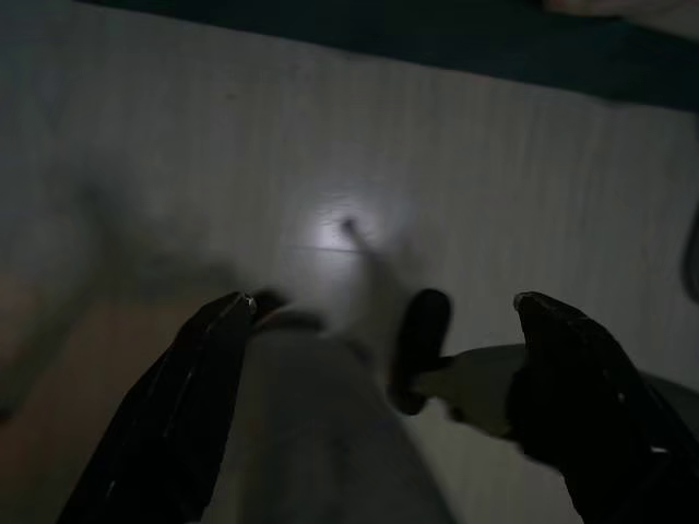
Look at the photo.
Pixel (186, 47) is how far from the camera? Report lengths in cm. 54.6 centimeters from the camera.
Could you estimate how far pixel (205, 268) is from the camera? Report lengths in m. 0.578 meters, roughly.
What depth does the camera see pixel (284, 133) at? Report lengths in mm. I'd say 577 millimeters.
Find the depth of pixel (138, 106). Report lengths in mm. It's about 543 millimeters away.
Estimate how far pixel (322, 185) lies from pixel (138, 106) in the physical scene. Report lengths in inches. Around 9.6 inches, point to point.
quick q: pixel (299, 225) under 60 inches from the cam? Yep
